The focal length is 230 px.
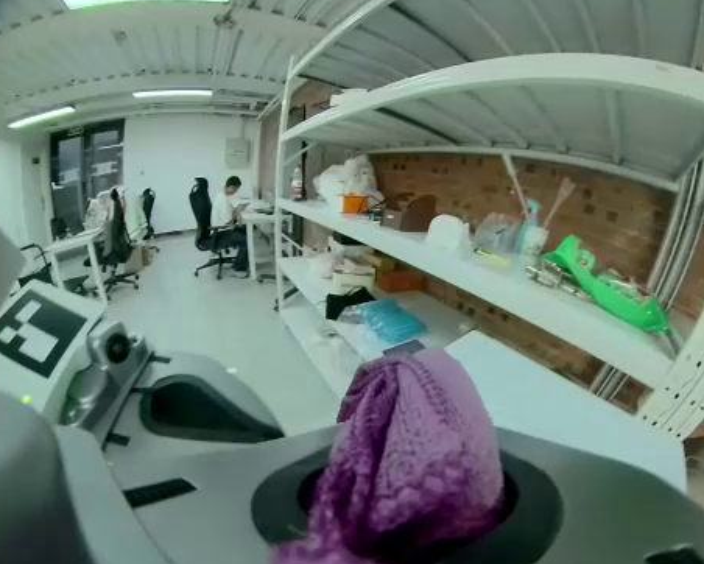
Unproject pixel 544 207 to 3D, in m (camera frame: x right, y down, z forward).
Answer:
(0.773, -0.332, 0.747)

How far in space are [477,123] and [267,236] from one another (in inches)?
163.53

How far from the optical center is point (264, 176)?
4.564 meters

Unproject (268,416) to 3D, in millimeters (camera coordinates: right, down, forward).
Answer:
(-55, 82, 135)

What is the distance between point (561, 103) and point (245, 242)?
10.696ft

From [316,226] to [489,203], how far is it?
1.975 metres

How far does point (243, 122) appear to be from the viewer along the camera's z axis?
15.546 feet

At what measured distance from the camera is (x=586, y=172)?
22.51 inches

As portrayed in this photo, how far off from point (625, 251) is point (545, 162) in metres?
0.483

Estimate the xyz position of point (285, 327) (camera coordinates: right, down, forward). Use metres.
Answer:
(-0.558, 0.374, 1.970)

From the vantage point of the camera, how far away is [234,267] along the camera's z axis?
3050mm

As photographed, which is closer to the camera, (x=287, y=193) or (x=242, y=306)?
(x=287, y=193)

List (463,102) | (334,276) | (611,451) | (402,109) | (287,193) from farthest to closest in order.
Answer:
(287,193) → (334,276) → (402,109) → (463,102) → (611,451)

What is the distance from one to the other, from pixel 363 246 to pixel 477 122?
1.054 m

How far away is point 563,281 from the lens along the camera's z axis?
327 mm

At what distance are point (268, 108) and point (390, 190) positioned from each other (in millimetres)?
3857

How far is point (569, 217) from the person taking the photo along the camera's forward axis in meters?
0.663

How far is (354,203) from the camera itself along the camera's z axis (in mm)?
1014

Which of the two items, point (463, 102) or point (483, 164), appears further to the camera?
point (483, 164)

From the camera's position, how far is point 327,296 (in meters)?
1.056

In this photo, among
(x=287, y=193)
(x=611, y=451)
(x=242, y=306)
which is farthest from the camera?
(x=242, y=306)

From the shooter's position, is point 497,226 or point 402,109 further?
point 402,109

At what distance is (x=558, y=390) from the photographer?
168mm
